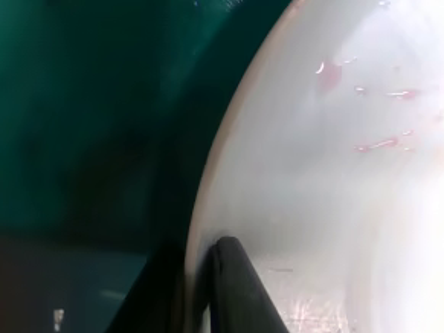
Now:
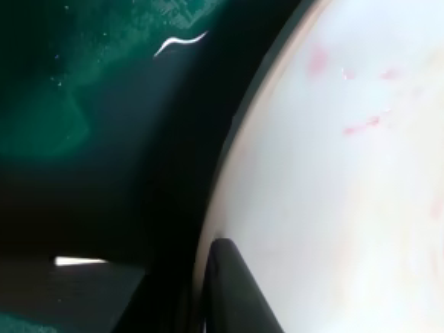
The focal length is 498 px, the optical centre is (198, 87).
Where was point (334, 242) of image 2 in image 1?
[308, 325]
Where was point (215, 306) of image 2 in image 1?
on the gripper
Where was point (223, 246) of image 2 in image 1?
on the gripper
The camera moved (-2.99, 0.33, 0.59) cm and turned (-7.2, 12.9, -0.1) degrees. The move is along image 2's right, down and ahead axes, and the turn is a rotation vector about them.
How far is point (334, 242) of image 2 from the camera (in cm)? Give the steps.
Same point in image 1: (308, 325)
Lens distortion: small
With the camera's turn undone = (308, 325) rotated by (7.2, -12.9, 0.1) degrees = (191, 248)
Shift in x = 191 - 334 = -143 px
Pixels from centre = 191 - 198 = -7 px
Depth = (focal length * move right - pixels from centre * move ahead) / shift = (498 * (-2.99) - (-7) * 0.59) / (-143) = (-1489.02 - (-4.13)) / (-143) = -1484.89 / (-143) = 10.4 cm
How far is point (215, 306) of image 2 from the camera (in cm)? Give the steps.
Same point in image 1: it moves with the camera, so can't triangulate
Depth ~ 6.8 cm
